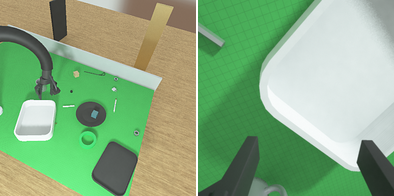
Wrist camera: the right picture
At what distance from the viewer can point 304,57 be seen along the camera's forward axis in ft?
0.626

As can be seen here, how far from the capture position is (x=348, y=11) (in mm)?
182

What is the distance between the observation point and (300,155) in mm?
254

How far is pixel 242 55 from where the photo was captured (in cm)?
17.7

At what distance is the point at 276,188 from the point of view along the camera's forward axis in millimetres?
231

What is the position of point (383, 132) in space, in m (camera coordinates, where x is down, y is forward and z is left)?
(0.054, 0.232, -0.136)

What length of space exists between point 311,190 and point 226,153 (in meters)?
0.183

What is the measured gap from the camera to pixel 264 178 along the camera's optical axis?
0.255 m

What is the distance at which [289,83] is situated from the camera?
20.0 centimetres

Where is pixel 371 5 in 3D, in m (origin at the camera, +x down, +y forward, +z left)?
(-0.116, 0.186, -0.094)

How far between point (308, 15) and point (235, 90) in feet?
0.417

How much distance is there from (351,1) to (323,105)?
5.42 inches

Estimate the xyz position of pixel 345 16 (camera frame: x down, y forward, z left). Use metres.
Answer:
(-0.102, 0.184, -0.062)

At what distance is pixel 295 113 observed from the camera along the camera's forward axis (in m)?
0.206

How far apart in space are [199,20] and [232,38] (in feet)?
0.120

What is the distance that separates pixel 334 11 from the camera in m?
0.179
